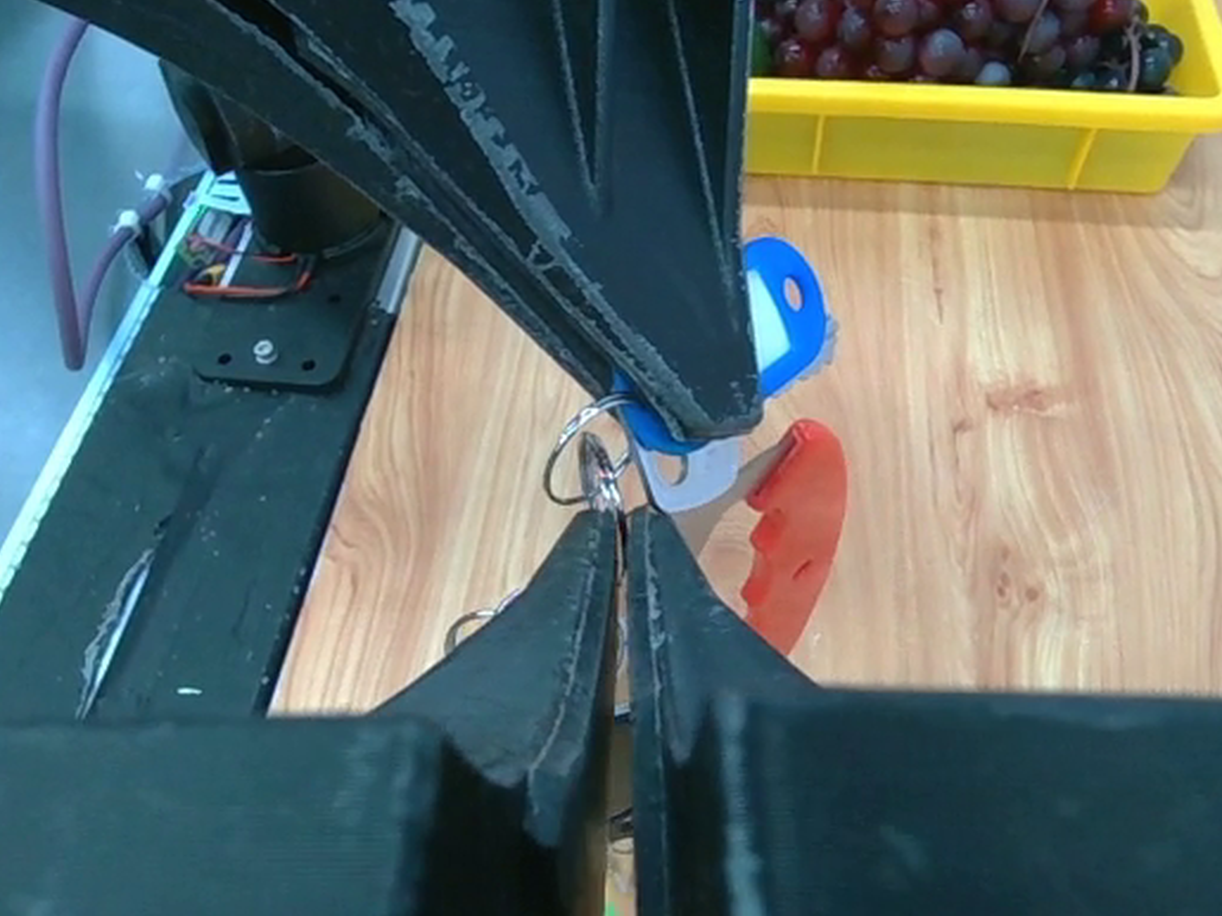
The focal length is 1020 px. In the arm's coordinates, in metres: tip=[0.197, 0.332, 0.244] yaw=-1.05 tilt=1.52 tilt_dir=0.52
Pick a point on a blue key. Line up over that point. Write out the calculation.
Blue key: pixel (784, 309)
Going straight down, the gripper lands at: (613, 894)
Offset right in the picture ~ 0.031 m
Offset up in the picture ~ 0.035 m
Picture right, in the arm's axes = (cos(yaw), sin(yaw)) = (cos(-1.05), sin(-1.05)) = (0.498, -0.867)
Picture up, in the arm's axes = (-sin(yaw), cos(yaw)) = (0.867, 0.498)
Move = offset right * picture right + offset up * picture up = 0.031 * (0.498, -0.867) + 0.035 * (0.867, 0.498) = (0.046, -0.009) m
New position = tip + move = (0.197, 0.332) + (0.046, -0.009) = (0.243, 0.323) m
Distance to move = sqrt(0.046**2 + (-0.009)**2) = 0.047 m
Lined up already (within 0.02 m)? 0.047 >= 0.02, so no
